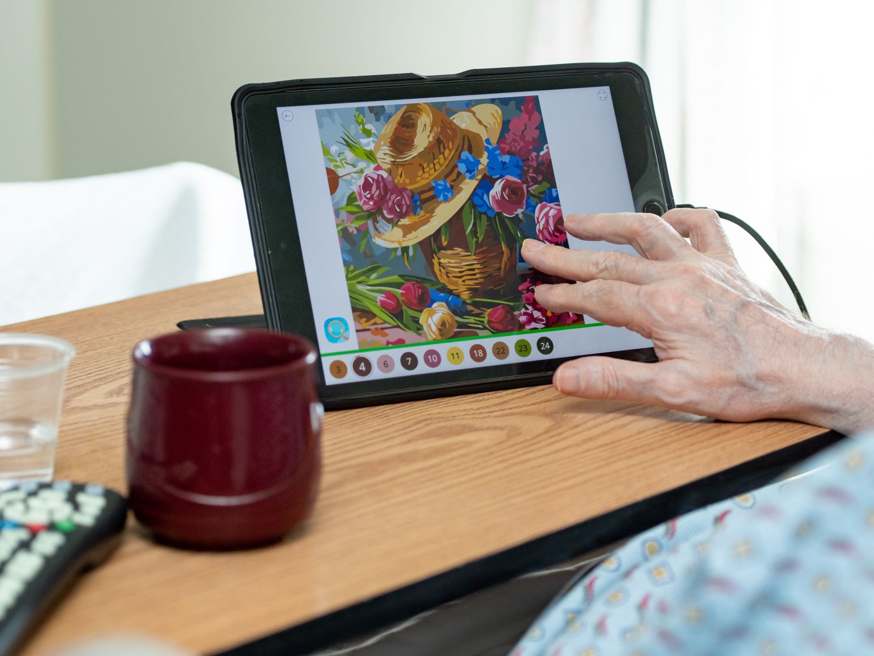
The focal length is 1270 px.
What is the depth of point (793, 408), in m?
0.662
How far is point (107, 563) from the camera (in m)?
0.518
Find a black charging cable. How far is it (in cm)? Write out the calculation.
Pixel: (767, 250)
Edges: (692, 205), (809, 319)
Apparent span = sqrt((809 - 692)^2 + (319 - 205)^2) = 163 px
Actual span: about 10.3 cm
Distance from the camera = focal length * actual span / apparent span = 1270 * 10.3 / 163 = 80.3 cm
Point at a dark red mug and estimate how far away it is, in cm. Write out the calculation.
Pixel: (223, 436)
Edges: (212, 548), (233, 328)
Apparent span = sqrt((233 - 212)^2 + (548 - 328)^2) = 221 px
Actual span: about 8.9 cm
Distance from the camera = focal length * actual span / apparent span = 1270 * 8.9 / 221 = 51.1 cm
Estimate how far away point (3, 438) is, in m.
0.572
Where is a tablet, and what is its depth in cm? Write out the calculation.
Pixel: (439, 218)
Edges: (257, 263), (662, 162)
Apparent span = sqrt((662 - 257)^2 + (263 - 162)^2) = 417 px
Actual span: about 23.0 cm
Distance from the camera = focal length * actual span / apparent span = 1270 * 23.0 / 417 = 70.0 cm
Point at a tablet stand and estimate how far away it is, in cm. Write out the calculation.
Pixel: (225, 322)
Edges: (177, 324), (266, 320)
Apparent span = sqrt((266 - 177)^2 + (324 - 320)^2) = 89 px
Actual span: about 5.6 cm
Distance from the camera = focal length * actual span / apparent span = 1270 * 5.6 / 89 = 79.9 cm
